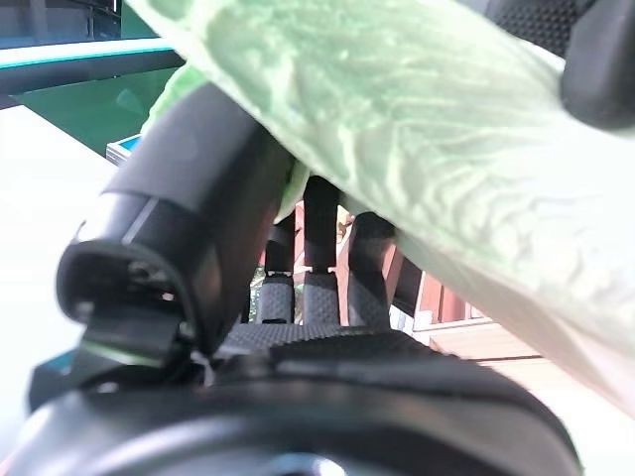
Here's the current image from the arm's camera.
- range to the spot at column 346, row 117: 7.6 centimeters.
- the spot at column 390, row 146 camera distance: 7.6 centimeters.
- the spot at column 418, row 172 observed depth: 7.7 centimeters.
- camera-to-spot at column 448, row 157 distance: 7.7 centimeters.
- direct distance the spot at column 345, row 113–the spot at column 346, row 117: 0.1 centimeters.
